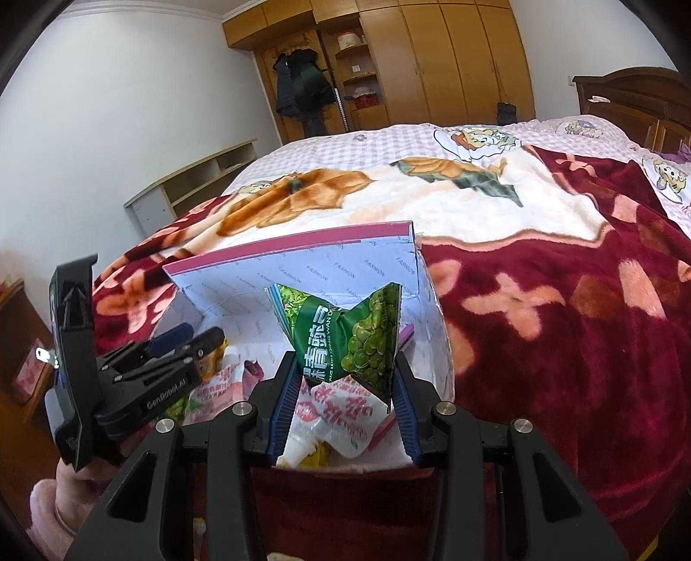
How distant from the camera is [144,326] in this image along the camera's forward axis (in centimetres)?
32.4

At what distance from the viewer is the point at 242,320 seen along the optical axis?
28.9 cm

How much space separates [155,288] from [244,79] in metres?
3.116

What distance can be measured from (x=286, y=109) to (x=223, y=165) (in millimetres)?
1600

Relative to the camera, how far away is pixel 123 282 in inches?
14.50

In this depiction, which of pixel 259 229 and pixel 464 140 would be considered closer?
pixel 259 229

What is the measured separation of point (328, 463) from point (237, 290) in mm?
202

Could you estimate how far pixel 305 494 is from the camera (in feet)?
0.487

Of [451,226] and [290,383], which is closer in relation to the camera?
[290,383]

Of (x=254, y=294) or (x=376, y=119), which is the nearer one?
(x=254, y=294)

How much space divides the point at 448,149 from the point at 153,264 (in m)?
0.789

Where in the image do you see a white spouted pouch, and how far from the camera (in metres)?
(336, 419), 0.147 metres

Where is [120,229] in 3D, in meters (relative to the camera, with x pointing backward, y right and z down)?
(-1.127, -1.341, -0.361)

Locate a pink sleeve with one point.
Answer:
(51, 509)

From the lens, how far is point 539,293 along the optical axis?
19.2 centimetres

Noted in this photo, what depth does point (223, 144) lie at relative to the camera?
6.569 feet

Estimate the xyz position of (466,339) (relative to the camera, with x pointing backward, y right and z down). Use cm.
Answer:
(-19.2, 9.4, 3.9)

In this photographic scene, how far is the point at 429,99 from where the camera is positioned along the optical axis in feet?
6.624

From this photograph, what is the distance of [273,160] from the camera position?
0.942m
